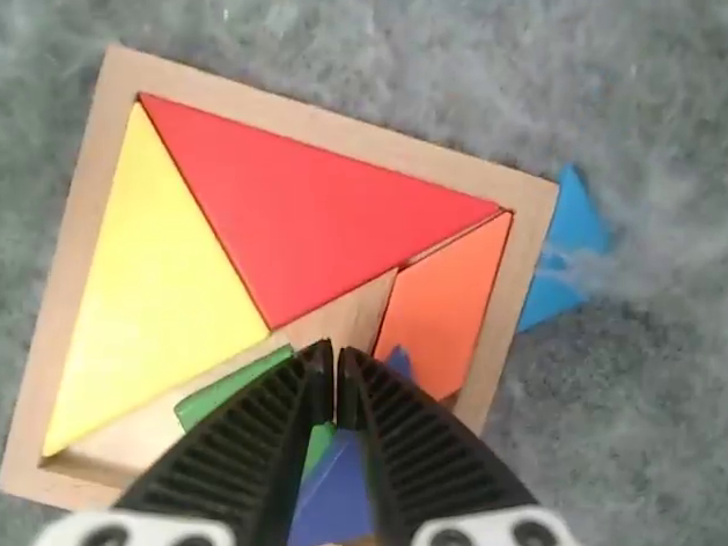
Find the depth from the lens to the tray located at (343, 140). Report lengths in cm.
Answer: Approx. 13.7 cm.
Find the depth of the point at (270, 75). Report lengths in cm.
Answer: Approx. 14.3 cm.
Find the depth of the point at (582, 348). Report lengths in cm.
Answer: Approx. 15.3 cm.
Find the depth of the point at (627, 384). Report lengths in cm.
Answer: Approx. 15.4 cm.
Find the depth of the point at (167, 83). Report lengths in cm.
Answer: Approx. 13.4 cm.
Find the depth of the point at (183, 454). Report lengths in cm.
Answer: Approx. 8.9 cm.
